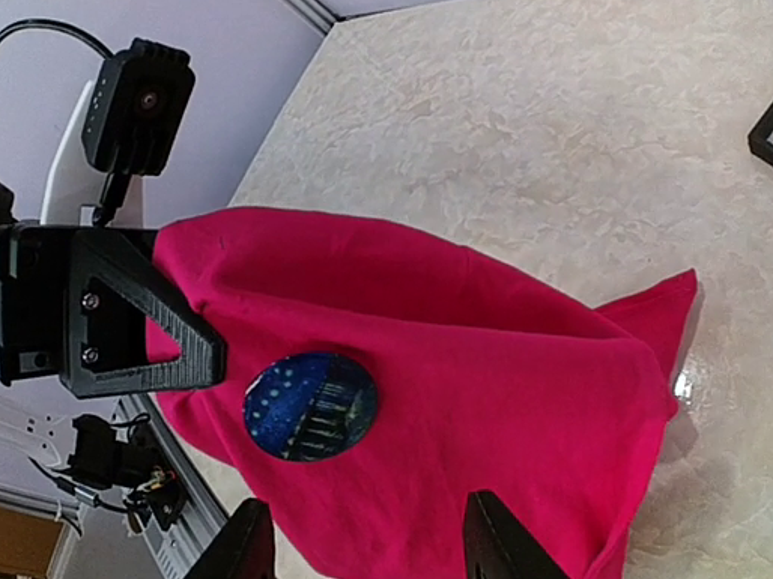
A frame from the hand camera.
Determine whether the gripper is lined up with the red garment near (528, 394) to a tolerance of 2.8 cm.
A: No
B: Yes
A: No
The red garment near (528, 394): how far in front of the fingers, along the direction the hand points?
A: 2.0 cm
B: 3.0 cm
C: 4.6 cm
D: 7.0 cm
D: 7.0 cm
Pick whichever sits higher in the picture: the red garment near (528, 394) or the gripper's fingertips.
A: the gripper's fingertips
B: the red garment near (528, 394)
B: the red garment near (528, 394)
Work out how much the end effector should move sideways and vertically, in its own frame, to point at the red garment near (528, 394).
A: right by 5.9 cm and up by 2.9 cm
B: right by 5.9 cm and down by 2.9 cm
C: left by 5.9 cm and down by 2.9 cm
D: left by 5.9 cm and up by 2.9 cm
B: right by 5.9 cm and down by 2.9 cm
